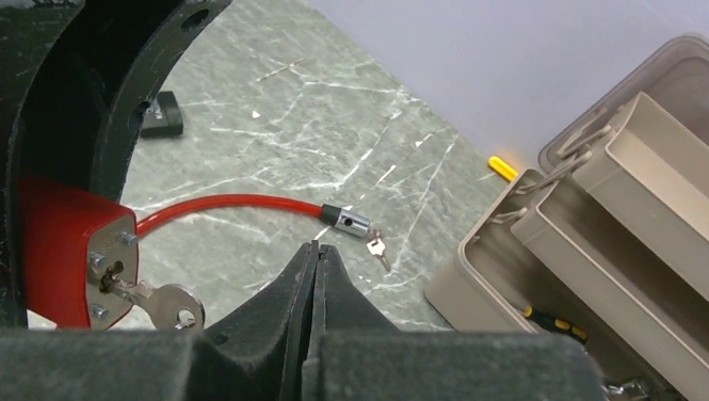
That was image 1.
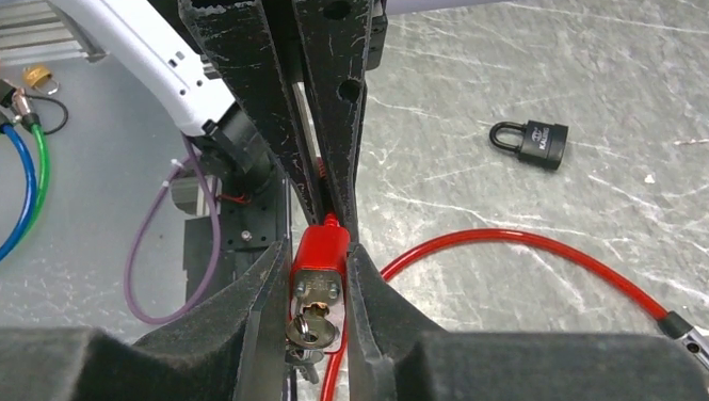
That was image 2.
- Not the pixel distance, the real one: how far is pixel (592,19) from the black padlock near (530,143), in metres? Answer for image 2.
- 0.263 metres
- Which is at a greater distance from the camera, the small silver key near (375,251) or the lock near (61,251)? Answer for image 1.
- the small silver key
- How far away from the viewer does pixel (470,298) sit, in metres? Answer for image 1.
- 0.499 metres
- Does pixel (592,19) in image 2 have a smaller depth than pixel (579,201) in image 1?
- no
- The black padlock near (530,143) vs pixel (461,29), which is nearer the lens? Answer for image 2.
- the black padlock near (530,143)
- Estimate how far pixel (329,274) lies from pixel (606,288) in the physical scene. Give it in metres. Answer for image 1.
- 0.431 metres
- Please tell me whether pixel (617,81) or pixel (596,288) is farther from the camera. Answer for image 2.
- pixel (617,81)
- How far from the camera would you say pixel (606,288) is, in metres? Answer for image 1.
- 0.457 metres
